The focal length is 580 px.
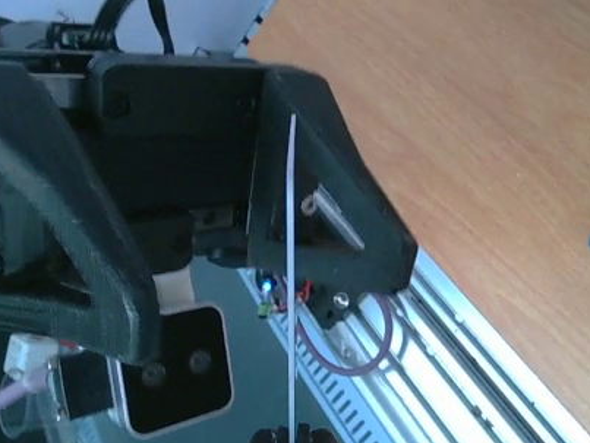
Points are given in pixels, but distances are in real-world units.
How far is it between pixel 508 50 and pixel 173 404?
0.399 meters

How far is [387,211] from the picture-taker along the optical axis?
13.7cm

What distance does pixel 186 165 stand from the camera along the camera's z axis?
0.176m

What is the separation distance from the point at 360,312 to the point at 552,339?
0.167 m

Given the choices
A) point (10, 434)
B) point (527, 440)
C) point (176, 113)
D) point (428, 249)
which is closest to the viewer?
point (176, 113)

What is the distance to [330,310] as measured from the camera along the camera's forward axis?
532 mm

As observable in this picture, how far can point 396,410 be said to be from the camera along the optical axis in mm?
477

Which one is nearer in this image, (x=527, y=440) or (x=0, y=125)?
(x=0, y=125)

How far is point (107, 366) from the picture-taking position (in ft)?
0.645

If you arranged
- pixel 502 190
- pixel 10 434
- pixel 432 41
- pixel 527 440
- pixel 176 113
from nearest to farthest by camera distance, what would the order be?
pixel 176 113 → pixel 527 440 → pixel 502 190 → pixel 432 41 → pixel 10 434

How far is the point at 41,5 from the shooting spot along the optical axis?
2.022 ft

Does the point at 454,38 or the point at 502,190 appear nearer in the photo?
the point at 502,190

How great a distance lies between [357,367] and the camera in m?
0.506

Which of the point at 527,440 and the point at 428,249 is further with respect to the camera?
the point at 428,249

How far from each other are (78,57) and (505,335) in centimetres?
37.4

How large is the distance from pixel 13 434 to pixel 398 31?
670mm

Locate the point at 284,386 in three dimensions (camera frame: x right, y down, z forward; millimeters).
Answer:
(-10, 163, 560)

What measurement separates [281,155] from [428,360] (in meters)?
0.347

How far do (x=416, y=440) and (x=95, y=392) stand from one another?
0.336 meters

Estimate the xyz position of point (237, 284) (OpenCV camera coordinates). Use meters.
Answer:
(-0.062, 0.069, 0.627)

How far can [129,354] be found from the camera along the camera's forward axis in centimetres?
10.8

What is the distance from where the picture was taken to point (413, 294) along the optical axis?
19.25 inches

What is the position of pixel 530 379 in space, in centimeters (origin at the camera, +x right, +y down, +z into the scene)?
(17.2, 11.5, 41.4)
